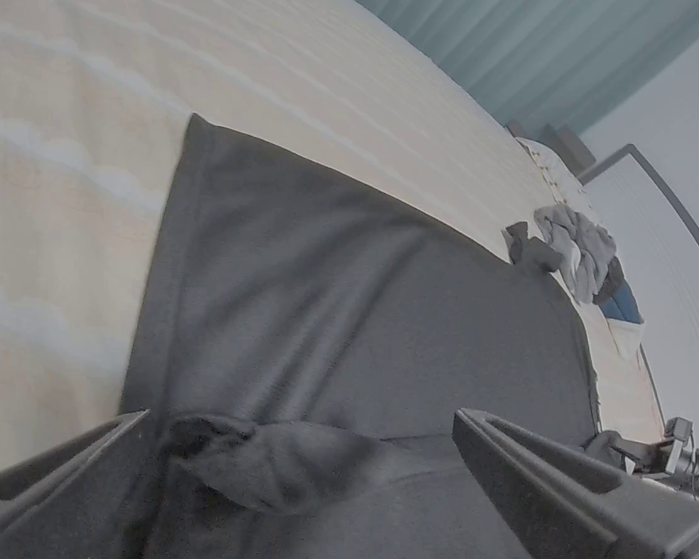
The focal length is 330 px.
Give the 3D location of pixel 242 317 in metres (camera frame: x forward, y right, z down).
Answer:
(0.136, -0.046, 0.017)

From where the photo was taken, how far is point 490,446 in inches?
3.11

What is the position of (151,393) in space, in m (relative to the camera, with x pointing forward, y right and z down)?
(0.100, -0.069, 0.042)

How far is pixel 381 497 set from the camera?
13.6 cm

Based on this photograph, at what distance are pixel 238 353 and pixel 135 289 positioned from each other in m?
0.050

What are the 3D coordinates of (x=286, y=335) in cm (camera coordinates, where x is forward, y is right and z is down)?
(14.5, -2.8, 2.6)

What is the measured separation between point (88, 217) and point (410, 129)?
0.399 metres

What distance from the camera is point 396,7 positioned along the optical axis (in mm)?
1152

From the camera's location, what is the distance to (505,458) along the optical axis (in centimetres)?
7.2

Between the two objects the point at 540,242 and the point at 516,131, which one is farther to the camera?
the point at 516,131

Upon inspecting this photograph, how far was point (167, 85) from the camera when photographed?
0.173 m

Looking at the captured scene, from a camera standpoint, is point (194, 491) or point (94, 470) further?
point (194, 491)

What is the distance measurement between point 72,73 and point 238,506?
0.238 metres

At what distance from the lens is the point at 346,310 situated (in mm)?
174

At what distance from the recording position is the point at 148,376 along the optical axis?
10.2 cm

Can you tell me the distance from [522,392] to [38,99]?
0.400 m

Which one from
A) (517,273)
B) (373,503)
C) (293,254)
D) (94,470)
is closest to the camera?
(94,470)

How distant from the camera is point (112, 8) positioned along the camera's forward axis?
169mm

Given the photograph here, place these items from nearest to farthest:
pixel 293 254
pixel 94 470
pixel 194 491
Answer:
pixel 94 470 < pixel 194 491 < pixel 293 254

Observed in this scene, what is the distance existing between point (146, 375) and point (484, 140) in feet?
2.769

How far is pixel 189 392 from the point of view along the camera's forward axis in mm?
109

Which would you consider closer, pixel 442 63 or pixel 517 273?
pixel 517 273

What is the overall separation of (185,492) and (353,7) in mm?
1071
